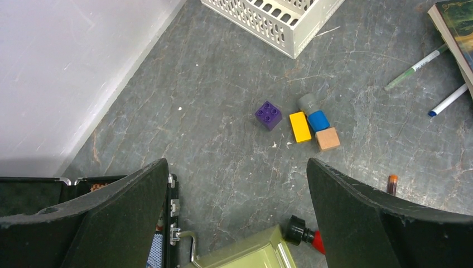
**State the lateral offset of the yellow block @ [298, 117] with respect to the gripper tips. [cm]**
10.2 cm to the right to line up with the yellow block @ [298, 117].

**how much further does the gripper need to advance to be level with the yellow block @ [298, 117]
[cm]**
Approx. 20.3 cm.

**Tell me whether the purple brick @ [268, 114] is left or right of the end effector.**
Right for the purple brick @ [268, 114].

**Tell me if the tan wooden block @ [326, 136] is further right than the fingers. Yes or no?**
Yes

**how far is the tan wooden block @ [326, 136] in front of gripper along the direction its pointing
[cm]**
15.7 cm forward.

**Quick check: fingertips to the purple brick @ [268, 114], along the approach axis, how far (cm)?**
Estimated 19.9 cm.

